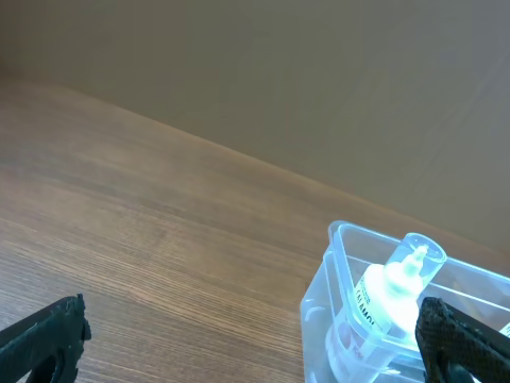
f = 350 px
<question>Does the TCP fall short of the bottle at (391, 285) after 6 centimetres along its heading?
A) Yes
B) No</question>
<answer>A) Yes</answer>
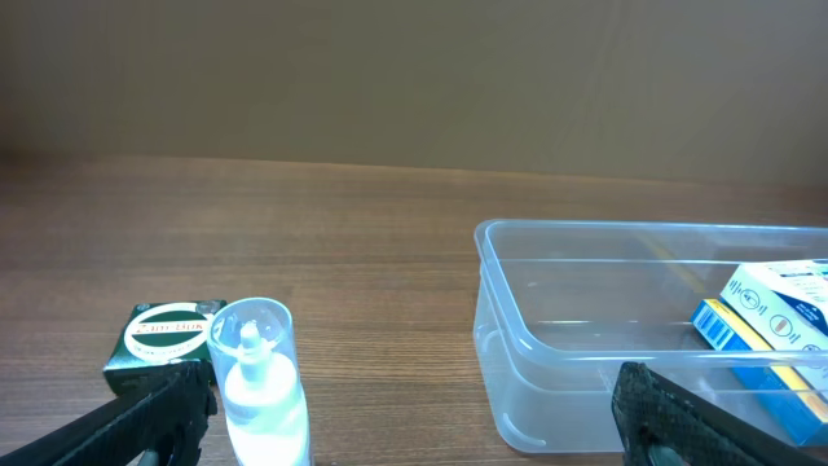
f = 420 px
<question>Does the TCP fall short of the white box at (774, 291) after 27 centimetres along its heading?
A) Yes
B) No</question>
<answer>B) No</answer>
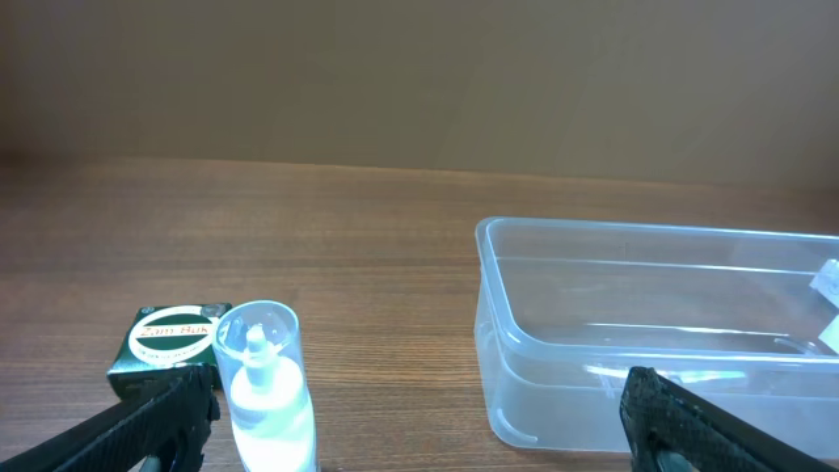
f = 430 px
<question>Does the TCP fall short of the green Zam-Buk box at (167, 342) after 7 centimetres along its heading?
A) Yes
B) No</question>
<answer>A) Yes</answer>
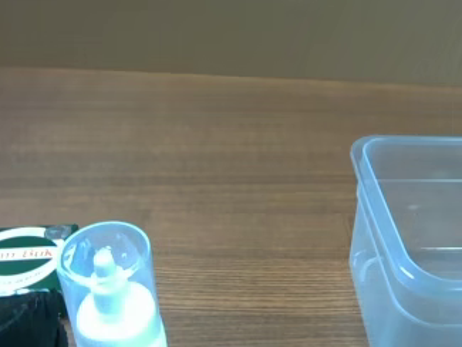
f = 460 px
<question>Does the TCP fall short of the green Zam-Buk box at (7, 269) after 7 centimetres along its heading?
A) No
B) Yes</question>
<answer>B) Yes</answer>
